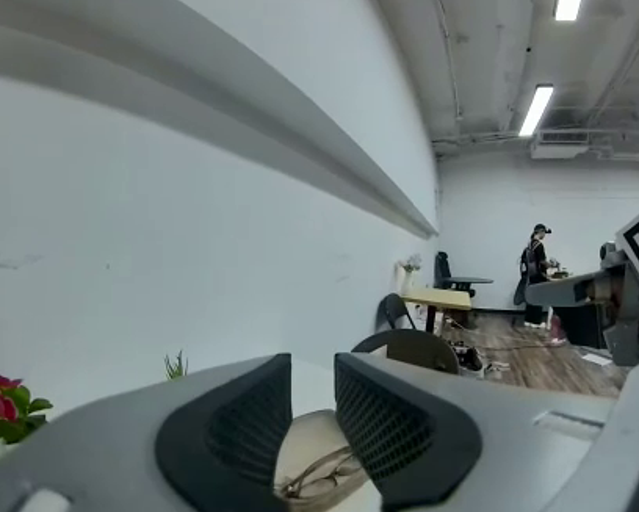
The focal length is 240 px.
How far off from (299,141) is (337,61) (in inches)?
12.73

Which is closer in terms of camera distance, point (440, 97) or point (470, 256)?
point (440, 97)

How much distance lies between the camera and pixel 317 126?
0.692 m

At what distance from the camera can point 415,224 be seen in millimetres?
2798

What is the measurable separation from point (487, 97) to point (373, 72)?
9.698 feet

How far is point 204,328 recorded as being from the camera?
1.677 ft

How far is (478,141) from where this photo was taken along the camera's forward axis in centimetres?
351.5

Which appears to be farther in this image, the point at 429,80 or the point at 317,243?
the point at 429,80

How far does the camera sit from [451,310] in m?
3.622

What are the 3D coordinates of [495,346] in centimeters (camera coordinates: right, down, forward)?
(212.4, 112.5, 241.6)

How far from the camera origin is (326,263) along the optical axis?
974 millimetres

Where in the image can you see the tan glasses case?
[307,439]

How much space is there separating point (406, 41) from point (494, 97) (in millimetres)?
1871

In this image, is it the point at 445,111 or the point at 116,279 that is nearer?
the point at 116,279

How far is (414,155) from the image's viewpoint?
6.350 ft

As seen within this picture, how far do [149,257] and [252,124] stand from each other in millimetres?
447

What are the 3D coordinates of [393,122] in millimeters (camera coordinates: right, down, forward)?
(472, -828, 1313)

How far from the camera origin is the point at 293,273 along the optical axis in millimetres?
790
